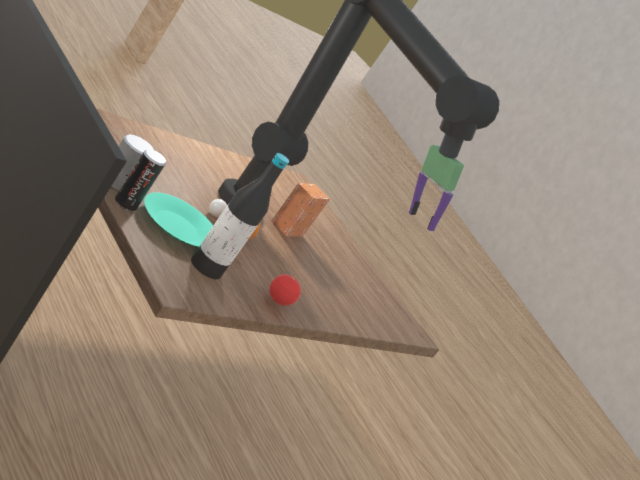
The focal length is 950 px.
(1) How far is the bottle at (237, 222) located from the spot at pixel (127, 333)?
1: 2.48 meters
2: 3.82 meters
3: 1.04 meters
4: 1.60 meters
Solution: 3
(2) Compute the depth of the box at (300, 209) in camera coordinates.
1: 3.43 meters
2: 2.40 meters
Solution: 2
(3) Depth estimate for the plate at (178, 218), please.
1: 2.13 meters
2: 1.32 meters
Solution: 1
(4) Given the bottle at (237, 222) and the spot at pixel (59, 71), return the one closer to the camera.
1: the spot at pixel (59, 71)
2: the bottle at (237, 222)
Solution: 1
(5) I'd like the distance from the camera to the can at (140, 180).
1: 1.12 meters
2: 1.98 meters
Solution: 2
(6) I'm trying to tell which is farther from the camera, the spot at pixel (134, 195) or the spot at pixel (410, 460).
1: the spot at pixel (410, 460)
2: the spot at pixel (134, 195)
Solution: 1
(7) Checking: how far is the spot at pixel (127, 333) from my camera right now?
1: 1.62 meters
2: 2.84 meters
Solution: 2
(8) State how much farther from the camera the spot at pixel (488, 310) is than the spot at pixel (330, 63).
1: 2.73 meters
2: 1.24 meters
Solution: 1
